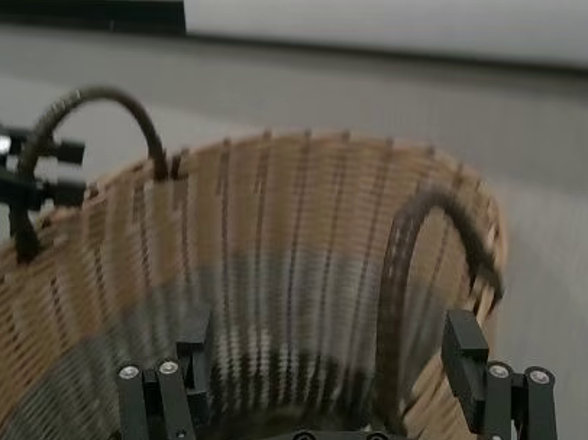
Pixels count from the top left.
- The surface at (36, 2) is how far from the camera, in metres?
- about 1.001 m
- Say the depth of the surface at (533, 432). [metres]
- about 0.135 m
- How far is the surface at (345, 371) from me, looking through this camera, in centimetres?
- about 61.6 cm
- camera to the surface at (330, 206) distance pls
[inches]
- about 22.2 in
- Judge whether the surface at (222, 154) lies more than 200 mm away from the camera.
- yep
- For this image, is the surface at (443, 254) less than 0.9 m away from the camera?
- yep
